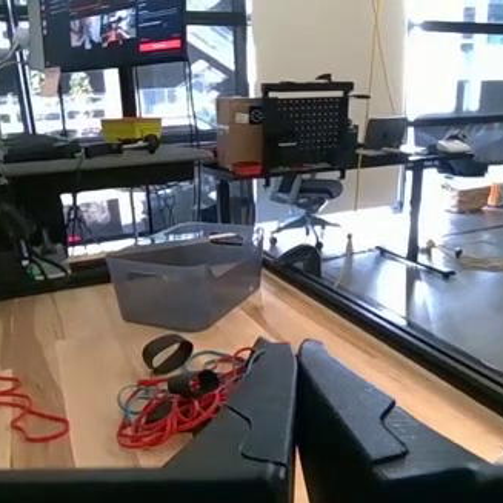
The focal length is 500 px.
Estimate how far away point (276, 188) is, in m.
3.52
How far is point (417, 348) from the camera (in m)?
0.49
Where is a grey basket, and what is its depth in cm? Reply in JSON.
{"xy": [185, 277], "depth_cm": 54.6}
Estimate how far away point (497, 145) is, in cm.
492.1
